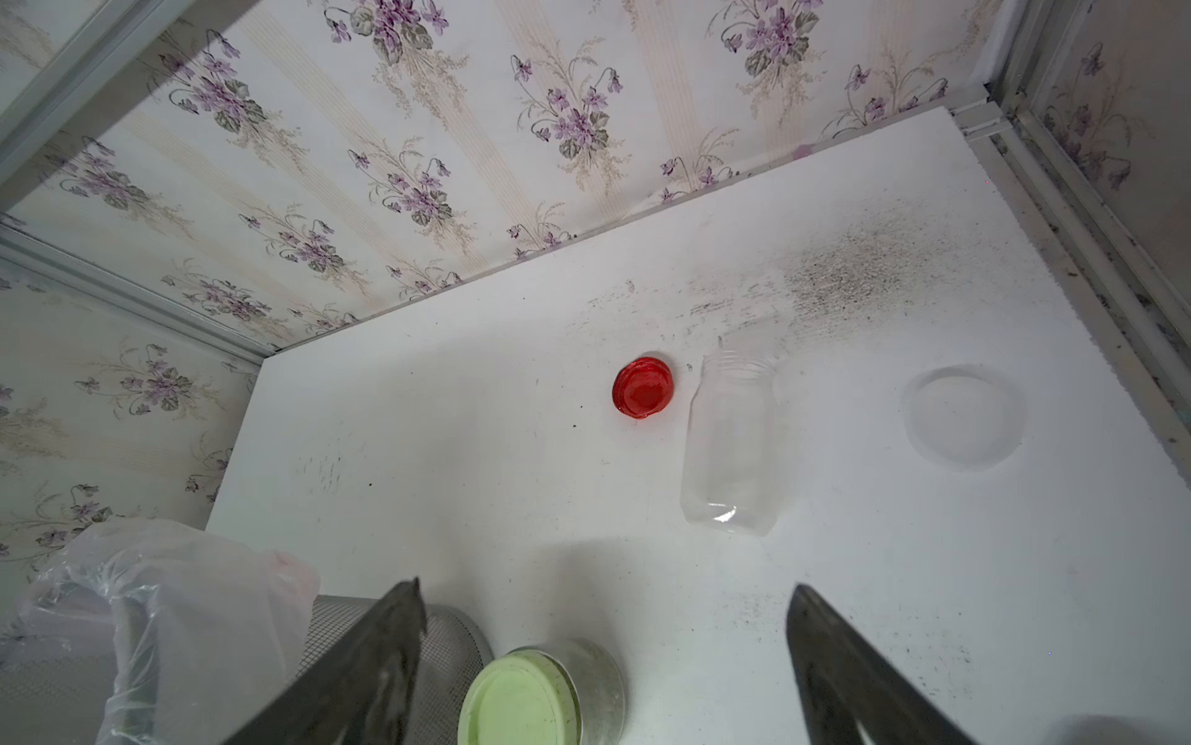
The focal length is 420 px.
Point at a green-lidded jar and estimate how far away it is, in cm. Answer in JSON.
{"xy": [534, 696], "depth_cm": 27.1}
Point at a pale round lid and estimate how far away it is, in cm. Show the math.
Position in the image: (964, 416)
Endpoints: (964, 365), (964, 469)
Apparent span = 469 - 365 = 104 px
Real span: about 7.8 cm
Distance = focal length * real span / apparent span = 420 * 7.8 / 104 = 31.5 cm
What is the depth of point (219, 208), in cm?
56.8
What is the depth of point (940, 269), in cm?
37.0
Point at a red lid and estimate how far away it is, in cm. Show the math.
Position in the image: (643, 388)
Endpoints: (613, 402), (671, 373)
Apparent span = sqrt((671 - 613)^2 + (402 - 373)^2) = 65 px
Real span: about 6.7 cm
Distance = focal length * real span / apparent span = 420 * 6.7 / 65 = 43.3 cm
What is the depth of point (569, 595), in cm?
39.2
